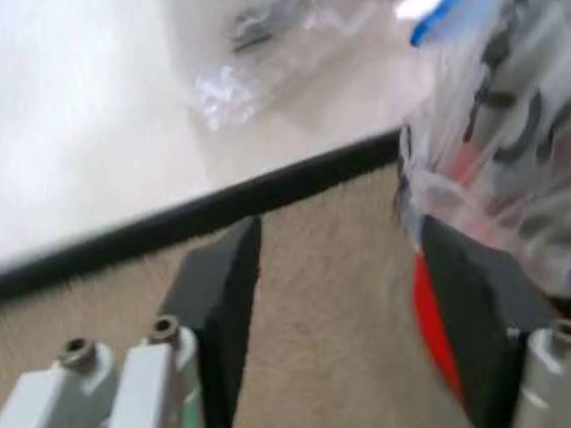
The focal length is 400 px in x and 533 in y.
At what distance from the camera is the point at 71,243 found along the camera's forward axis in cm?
52.9

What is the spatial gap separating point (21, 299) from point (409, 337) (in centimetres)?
49.8

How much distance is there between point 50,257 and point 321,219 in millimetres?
362

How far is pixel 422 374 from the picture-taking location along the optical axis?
459 millimetres

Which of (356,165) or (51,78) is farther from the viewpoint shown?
(356,165)

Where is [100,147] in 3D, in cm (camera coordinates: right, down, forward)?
(-20.9, -5.6, 47.6)

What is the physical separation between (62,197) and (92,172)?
1.70 inches

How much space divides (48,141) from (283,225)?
0.978 feet

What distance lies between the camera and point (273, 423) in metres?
0.438

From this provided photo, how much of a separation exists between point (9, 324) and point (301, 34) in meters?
0.445

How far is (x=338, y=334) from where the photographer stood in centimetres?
49.3

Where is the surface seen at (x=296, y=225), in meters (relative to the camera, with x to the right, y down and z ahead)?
(0.018, 0.014, 0.592)

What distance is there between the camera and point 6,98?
1.366ft

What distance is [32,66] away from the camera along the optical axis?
0.409m

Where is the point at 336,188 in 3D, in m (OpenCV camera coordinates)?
(0.080, -0.029, 0.624)

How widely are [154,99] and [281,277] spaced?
0.752 feet

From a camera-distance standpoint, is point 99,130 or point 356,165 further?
point 356,165

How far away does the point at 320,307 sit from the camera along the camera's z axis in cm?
51.6

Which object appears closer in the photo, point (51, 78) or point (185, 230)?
point (51, 78)

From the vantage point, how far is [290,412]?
44.5 cm

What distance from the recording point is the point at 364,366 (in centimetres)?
46.8
